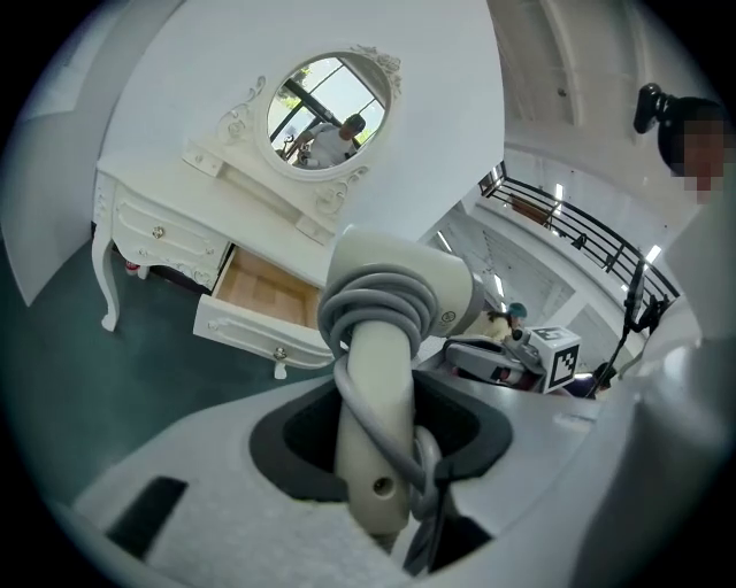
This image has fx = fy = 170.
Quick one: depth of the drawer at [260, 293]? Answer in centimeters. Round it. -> 51 cm.
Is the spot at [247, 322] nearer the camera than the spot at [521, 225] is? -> Yes.
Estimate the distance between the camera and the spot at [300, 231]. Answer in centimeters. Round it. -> 74 cm.
